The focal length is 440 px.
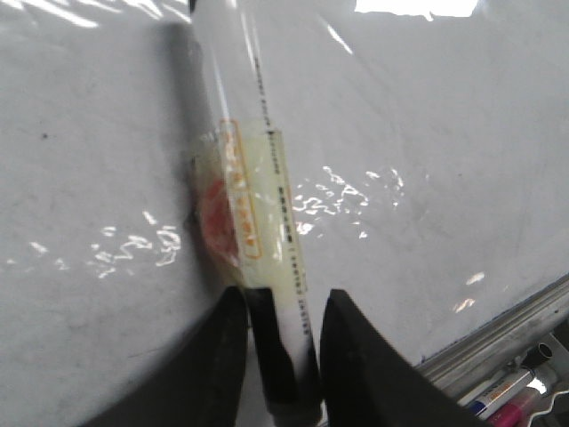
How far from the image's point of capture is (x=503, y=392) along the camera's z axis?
0.38m

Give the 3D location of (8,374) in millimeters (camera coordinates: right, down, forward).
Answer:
(-60, 39, 96)

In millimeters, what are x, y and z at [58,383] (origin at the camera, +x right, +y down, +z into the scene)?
(-52, 43, 101)

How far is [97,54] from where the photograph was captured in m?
0.11

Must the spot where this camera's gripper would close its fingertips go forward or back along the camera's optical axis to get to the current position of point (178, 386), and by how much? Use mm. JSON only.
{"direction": "back", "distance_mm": 46}

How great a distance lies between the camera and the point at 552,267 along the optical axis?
9.61 inches

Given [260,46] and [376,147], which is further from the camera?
[376,147]

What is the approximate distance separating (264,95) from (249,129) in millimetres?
35

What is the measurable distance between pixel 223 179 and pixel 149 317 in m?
0.04

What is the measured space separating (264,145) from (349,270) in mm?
69

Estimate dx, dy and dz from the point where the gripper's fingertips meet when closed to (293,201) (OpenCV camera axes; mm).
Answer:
(3, -31, 26)

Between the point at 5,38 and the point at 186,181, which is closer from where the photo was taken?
the point at 5,38

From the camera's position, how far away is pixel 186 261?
121 millimetres

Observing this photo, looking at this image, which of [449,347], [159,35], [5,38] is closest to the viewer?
[5,38]

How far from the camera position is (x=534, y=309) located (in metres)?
0.23

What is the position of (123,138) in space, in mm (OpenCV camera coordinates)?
(-42, -15, 113)

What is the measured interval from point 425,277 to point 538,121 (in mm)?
129

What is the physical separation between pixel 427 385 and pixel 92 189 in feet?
0.28

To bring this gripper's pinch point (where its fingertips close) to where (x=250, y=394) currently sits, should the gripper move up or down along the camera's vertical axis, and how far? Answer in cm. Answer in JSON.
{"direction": "down", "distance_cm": 2.5}

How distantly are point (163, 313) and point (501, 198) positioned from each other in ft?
0.57

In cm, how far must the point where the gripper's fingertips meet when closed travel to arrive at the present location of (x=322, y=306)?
3.3

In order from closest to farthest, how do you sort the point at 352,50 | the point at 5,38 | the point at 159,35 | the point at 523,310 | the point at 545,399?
the point at 5,38 → the point at 159,35 → the point at 352,50 → the point at 523,310 → the point at 545,399

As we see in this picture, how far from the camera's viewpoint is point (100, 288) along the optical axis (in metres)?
0.11

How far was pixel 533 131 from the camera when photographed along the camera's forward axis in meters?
0.24

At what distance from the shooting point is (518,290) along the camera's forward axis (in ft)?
0.72

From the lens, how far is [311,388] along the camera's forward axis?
105mm

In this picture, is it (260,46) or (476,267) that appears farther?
(476,267)
